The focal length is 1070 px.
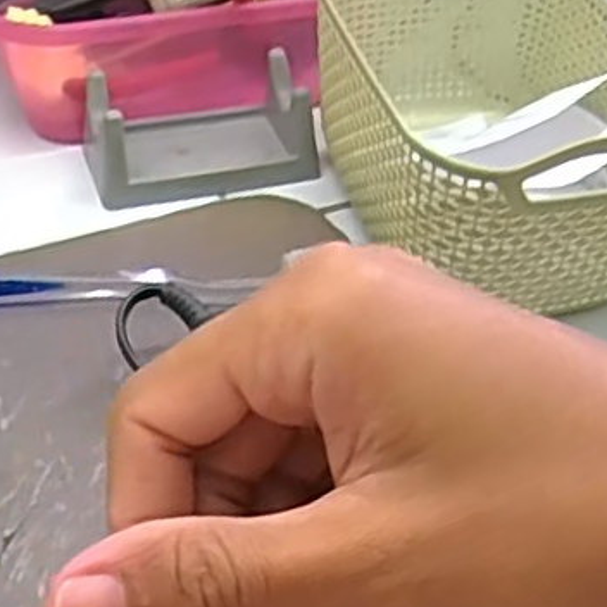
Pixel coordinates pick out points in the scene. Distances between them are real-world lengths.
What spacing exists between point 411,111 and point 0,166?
0.190 metres

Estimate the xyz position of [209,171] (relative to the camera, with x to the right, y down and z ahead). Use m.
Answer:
(-0.041, -0.057, 0.471)

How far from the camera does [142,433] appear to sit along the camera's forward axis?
0.650ft

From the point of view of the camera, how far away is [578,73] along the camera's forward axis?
46.6 centimetres

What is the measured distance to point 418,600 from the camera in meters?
0.175

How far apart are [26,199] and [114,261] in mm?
68

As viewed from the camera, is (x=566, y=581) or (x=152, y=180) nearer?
(x=566, y=581)

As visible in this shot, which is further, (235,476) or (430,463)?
(235,476)

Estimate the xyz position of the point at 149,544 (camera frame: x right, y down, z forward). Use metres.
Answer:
(-0.026, 0.041, 0.180)

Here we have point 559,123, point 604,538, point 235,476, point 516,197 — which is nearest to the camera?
point 604,538

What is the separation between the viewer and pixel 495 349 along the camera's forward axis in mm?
181

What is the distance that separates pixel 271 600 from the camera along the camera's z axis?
17.6 centimetres

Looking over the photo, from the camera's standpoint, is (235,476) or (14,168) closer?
(235,476)

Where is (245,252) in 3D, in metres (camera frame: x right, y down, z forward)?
(-0.023, -0.020, 0.435)

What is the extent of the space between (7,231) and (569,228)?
0.224 m

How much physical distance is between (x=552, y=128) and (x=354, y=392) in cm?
30.1

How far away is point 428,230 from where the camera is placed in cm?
37.8

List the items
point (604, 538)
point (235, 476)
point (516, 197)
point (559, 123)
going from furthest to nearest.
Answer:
point (559, 123) > point (516, 197) > point (235, 476) > point (604, 538)

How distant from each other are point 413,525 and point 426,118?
1.203ft

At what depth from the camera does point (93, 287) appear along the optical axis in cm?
40.9

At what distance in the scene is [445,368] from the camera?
17.9 cm

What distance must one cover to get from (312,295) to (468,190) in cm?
17.9

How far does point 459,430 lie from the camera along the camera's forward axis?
6.97 inches
